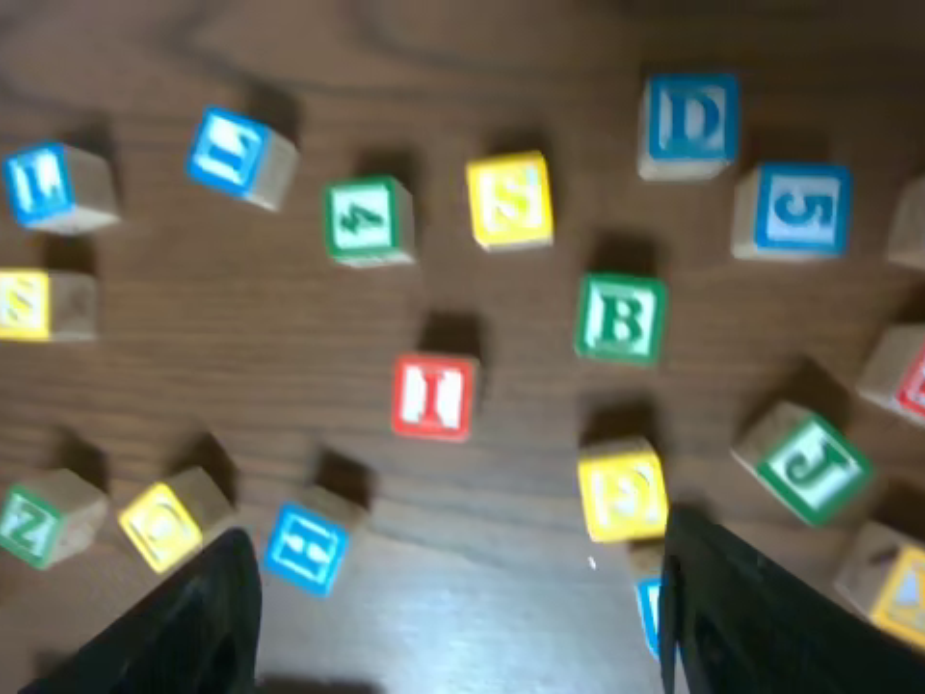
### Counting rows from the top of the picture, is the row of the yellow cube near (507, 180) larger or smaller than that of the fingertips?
Smaller

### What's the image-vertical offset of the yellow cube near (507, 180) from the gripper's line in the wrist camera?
Up: 29 mm

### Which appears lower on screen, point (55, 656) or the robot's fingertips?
Point (55, 656)

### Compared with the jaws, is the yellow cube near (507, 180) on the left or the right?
Right

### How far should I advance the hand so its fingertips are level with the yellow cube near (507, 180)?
171 mm

